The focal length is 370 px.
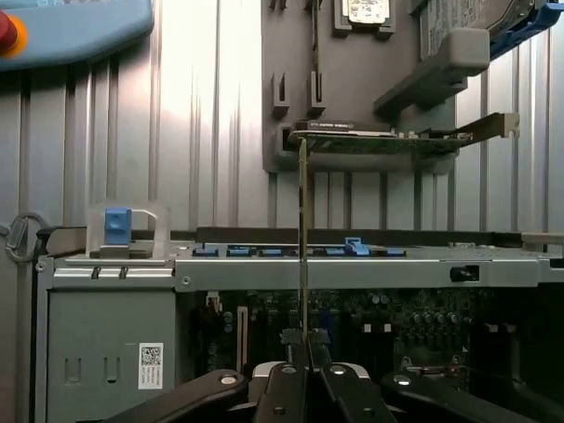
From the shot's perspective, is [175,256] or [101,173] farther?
[101,173]

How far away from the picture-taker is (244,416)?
0.303ft

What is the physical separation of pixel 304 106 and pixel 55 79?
0.242m

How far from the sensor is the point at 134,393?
0.648 feet

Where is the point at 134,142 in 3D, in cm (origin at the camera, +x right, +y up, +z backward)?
(-14.4, 6.8, -35.8)

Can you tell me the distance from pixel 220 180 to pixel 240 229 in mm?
55

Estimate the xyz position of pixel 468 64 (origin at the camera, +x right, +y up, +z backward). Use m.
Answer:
(0.129, 0.101, -0.254)

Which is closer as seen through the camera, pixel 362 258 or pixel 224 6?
pixel 362 258

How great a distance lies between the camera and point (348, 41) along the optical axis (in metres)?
0.384

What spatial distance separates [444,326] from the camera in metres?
0.378

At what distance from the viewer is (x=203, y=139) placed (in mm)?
367

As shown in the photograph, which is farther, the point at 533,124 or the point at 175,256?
the point at 533,124

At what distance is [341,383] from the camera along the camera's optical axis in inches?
3.77

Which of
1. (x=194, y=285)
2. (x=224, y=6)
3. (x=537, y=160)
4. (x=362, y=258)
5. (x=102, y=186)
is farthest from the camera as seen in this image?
(x=537, y=160)

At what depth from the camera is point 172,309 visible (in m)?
0.202

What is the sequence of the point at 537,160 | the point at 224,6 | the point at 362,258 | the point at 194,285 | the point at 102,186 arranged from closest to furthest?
the point at 194,285 → the point at 362,258 → the point at 102,186 → the point at 224,6 → the point at 537,160

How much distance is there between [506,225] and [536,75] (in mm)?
178

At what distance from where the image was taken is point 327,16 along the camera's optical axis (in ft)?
1.252

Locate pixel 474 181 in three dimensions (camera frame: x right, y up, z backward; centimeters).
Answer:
(21.5, 3.4, -40.9)

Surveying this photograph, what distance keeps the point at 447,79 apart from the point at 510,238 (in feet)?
0.604

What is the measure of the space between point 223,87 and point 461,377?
386 mm

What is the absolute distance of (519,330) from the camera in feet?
1.250

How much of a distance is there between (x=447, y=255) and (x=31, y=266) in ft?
1.188
